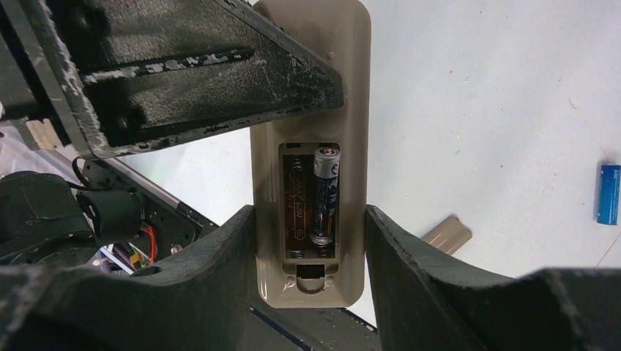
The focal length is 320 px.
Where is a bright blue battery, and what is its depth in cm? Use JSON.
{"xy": [606, 204], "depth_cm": 22.3}
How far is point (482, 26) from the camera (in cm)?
25.0
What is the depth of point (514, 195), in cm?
24.9
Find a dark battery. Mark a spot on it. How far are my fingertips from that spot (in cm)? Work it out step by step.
Where the fingertips would meet: at (311, 213), depth ≈ 14.9 cm
Dark battery: at (326, 153), depth ≈ 12.1 cm
Forward = object depth - fingertip depth = 12.1 - 14.9 = -2.8 cm
Right of the fingertips ≈ 0.6 cm
Down from the fingertips ≈ -2.6 cm
Straight-line distance = √(forward² + right² + down²) = √((-2.8)² + 0.6² + (-2.6)²) = 3.9 cm
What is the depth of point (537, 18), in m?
0.237
